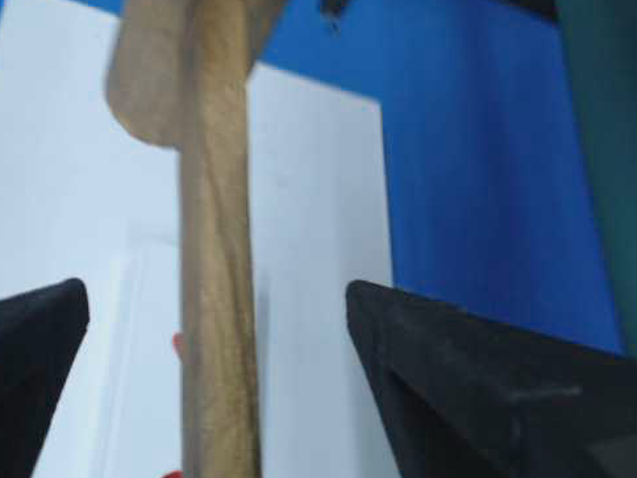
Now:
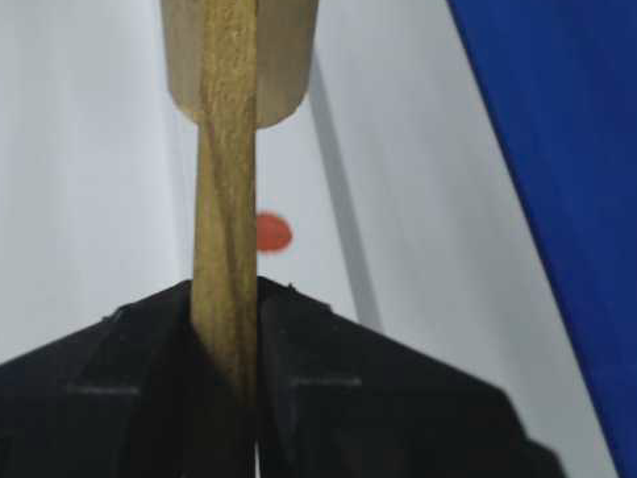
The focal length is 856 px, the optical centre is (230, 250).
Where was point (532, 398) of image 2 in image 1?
out of view
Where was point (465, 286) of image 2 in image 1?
out of view
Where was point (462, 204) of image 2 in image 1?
out of view
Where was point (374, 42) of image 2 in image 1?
[325, 416]
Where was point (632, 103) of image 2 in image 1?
out of view
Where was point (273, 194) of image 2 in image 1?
out of view
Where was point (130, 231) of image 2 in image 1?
out of view
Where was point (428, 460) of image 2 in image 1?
on the gripper
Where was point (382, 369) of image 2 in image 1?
on the gripper
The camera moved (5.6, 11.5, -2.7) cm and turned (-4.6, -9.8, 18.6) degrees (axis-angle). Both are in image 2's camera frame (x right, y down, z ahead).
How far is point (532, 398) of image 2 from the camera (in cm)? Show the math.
Same point in image 1: out of view, so can't triangulate
Estimated depth ≈ 31.9 cm
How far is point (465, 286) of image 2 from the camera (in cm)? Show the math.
Same point in image 1: out of view, so can't triangulate
Estimated depth ≈ 34.1 cm
